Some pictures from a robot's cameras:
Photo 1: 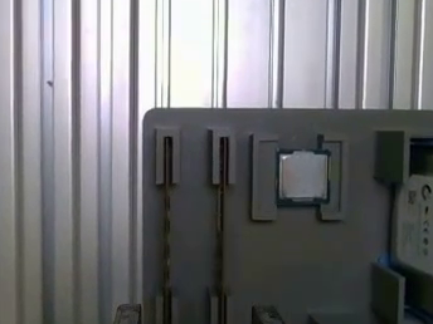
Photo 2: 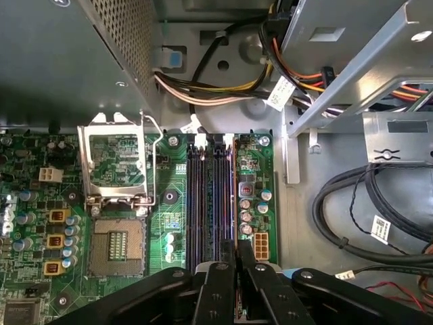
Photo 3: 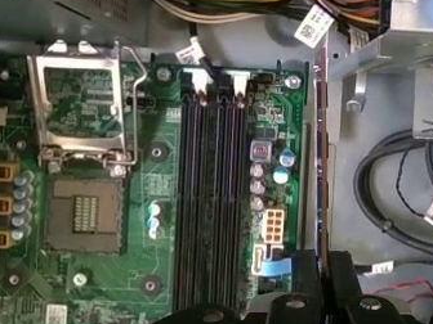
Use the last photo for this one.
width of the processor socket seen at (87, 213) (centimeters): 4.0
